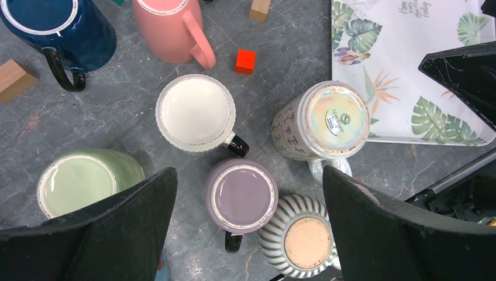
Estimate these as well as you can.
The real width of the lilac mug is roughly 0.079 meters.
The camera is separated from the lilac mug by 0.279 meters.
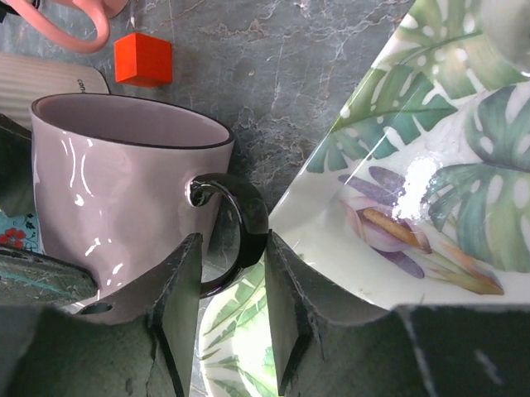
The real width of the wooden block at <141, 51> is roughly 0.035 meters.
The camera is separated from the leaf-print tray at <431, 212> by 0.121 meters.
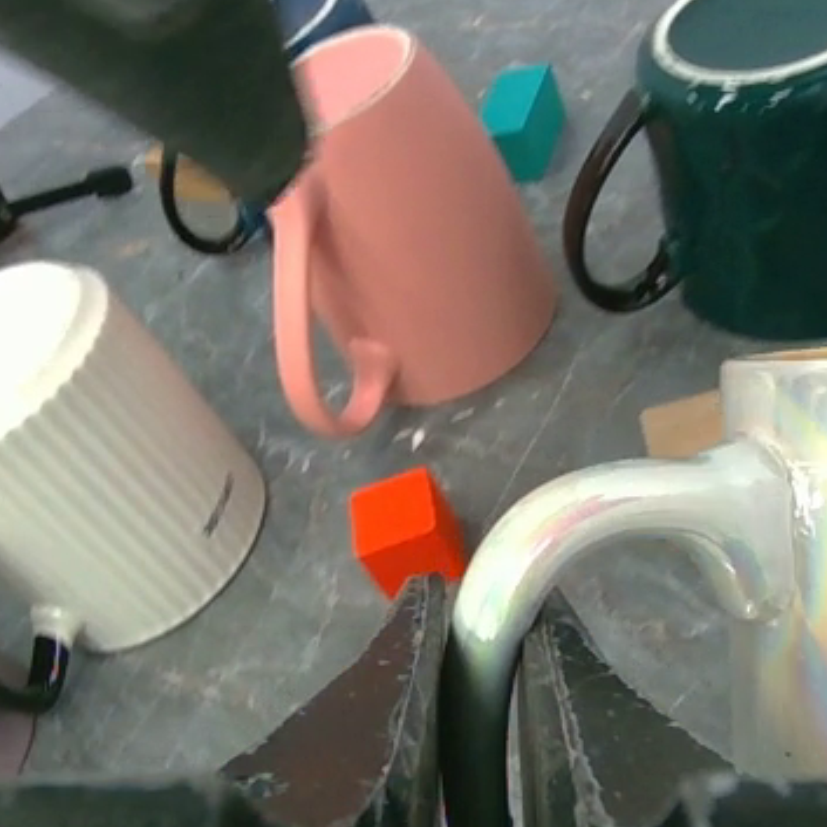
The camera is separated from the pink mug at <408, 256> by 0.314 meters.
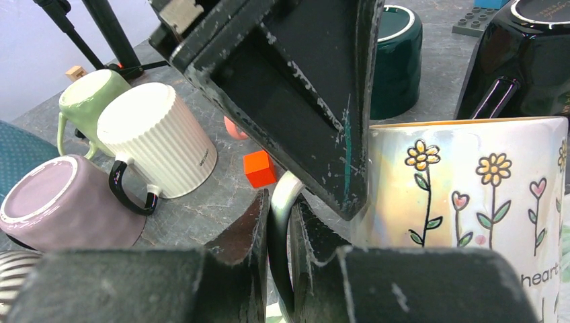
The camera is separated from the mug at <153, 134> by 0.263 meters.
